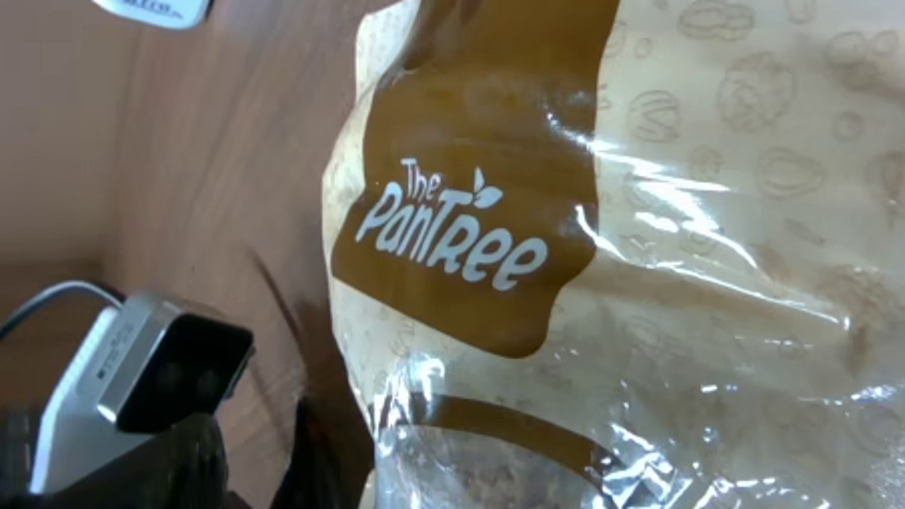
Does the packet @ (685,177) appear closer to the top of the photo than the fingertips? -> yes
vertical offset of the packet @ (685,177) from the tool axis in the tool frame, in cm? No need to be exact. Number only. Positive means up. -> 4
